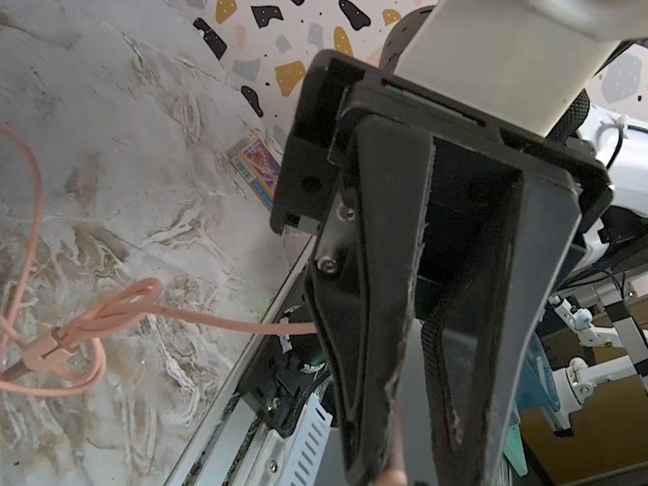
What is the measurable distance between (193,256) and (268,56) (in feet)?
1.24

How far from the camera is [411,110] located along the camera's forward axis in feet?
0.43

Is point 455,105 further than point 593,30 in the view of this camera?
Yes

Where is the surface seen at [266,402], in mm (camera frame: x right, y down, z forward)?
(-50, 138, 447)

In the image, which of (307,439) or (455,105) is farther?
(307,439)

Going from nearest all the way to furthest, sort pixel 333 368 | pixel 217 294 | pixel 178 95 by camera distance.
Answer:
pixel 333 368 → pixel 217 294 → pixel 178 95

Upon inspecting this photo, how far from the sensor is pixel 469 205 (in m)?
0.14

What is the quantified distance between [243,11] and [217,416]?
0.54 meters

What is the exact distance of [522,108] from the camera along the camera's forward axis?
14.1 cm

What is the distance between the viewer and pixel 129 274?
1.334ft

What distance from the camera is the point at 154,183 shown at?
1.555ft

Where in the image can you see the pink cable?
[39,212]

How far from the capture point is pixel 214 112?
0.60m

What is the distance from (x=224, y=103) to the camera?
2.072 feet

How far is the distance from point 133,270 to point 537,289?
362mm

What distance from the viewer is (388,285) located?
0.11 m

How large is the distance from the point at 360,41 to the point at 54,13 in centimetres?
38.1

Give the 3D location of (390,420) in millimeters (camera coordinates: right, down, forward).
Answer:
(14, 34, 97)
